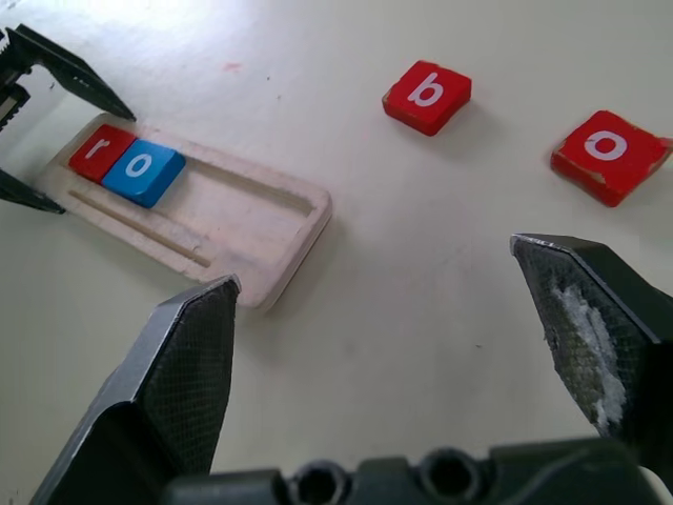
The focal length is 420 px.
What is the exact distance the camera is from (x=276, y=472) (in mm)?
58

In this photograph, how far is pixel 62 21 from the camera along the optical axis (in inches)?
12.53

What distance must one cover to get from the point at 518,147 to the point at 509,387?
0.303 ft

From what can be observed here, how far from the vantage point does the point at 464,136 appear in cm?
17.2

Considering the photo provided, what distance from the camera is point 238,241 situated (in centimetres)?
17.2

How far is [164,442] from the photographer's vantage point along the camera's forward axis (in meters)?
0.06

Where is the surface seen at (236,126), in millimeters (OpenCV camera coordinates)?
(-49, -65, 210)

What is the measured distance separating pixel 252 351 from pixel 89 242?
109 mm

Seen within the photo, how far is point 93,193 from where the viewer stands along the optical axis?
0.21m

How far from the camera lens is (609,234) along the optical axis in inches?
5.44

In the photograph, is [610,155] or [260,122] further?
[260,122]

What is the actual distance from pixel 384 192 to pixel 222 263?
72 millimetres

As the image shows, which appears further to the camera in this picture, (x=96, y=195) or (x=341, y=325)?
(x=96, y=195)

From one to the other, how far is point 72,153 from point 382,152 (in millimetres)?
174

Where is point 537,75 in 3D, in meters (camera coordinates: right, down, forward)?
(0.088, -0.077, 0.176)

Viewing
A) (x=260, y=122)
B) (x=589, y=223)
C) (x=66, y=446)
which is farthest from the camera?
(x=260, y=122)

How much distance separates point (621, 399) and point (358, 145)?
0.468 feet

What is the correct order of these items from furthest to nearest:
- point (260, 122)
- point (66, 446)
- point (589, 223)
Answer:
point (260, 122) > point (589, 223) > point (66, 446)

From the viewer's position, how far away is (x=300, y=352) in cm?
14.7

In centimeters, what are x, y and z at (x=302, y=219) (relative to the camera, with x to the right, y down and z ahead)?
(-1.2, -1.4, 17.1)

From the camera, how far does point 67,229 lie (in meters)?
0.21

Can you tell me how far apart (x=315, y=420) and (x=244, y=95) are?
0.551 ft
